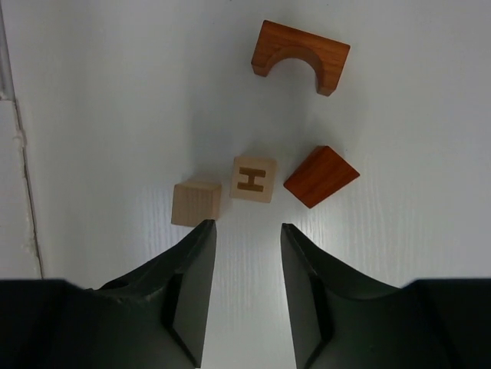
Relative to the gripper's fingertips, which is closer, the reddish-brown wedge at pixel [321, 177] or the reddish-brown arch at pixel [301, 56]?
reddish-brown wedge
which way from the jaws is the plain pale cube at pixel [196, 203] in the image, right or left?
left
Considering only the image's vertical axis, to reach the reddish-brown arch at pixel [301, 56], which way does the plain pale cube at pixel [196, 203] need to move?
up
